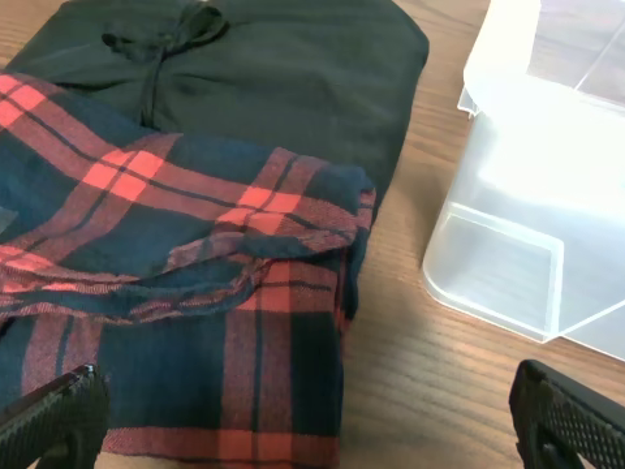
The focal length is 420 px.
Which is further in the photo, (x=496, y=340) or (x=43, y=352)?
(x=496, y=340)

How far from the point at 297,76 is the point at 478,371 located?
20.2 cm

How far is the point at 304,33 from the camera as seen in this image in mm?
301

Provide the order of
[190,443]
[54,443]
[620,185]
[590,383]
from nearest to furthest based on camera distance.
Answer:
[54,443]
[620,185]
[190,443]
[590,383]

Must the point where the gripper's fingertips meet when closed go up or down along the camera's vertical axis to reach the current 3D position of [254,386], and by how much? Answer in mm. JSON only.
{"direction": "down", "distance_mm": 27}

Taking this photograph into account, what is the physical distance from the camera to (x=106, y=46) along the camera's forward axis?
10.88 inches

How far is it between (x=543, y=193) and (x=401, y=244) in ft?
0.379

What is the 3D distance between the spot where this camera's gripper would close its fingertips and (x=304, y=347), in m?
0.084

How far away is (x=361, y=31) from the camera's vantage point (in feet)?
1.018

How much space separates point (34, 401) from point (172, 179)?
15.4 centimetres

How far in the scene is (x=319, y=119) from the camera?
25.5cm

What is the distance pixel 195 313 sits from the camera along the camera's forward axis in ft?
0.583

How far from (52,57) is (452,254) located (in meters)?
0.271

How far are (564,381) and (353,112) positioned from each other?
211mm

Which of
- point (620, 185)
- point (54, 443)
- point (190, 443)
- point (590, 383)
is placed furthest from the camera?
point (590, 383)

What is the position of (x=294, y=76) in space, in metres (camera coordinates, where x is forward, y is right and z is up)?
(0.270, -0.011, 0.101)

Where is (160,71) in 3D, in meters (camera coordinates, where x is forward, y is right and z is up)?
(0.264, -0.096, 0.103)

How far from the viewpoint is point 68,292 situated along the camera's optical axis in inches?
6.85

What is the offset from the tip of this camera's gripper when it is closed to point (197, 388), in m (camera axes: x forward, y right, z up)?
(0.072, -0.042, -0.028)

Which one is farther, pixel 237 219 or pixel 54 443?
pixel 237 219

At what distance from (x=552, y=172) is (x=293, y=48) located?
205 millimetres

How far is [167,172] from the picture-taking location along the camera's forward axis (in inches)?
8.51

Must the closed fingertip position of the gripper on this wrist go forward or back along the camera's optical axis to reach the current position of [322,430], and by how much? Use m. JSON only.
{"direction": "forward", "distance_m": 0.071}

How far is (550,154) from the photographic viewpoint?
131 mm

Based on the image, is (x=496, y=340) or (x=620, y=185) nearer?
(x=620, y=185)

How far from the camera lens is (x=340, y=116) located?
0.850 feet

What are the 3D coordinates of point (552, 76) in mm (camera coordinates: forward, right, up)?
(357, 201, 132)
